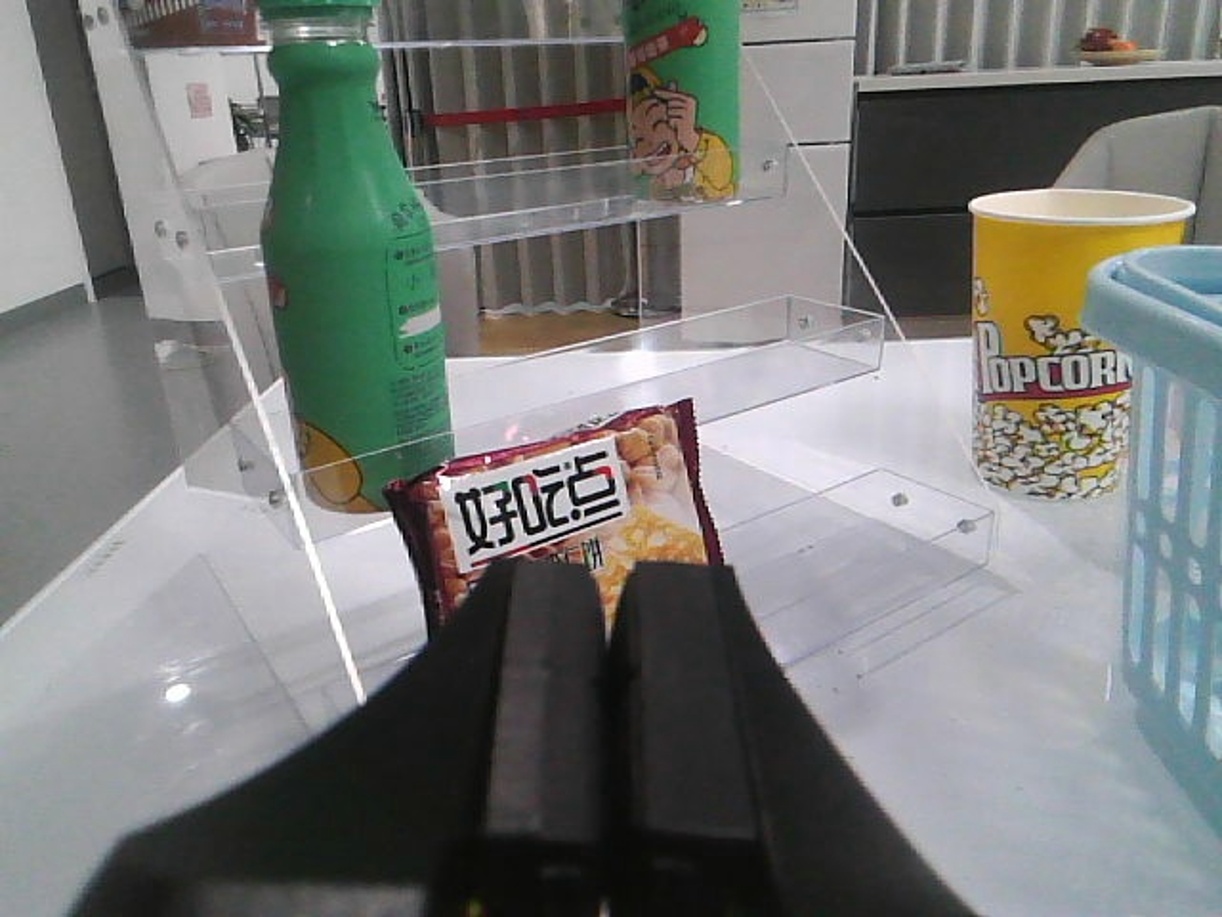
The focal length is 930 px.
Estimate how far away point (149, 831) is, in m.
0.062
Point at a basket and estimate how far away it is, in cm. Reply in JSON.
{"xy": [1163, 480], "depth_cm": 34.3}
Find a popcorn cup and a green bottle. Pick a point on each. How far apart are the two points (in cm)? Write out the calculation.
Popcorn cup: at (1049, 346), depth ≈ 54.7 cm
Green bottle: at (354, 287), depth ≈ 35.3 cm
Offset across the image ≈ 35.0 cm
Depth offset = 54.7 - 35.3 = 19.4 cm
Total distance = √(offset across the image² + depth offset²) = √(35.0² + 19.4²) = 40.0 cm
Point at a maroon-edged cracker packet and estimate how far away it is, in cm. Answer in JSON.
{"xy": [564, 507], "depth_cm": 37.3}
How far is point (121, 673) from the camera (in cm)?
46.1
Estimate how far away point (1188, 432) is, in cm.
31.5
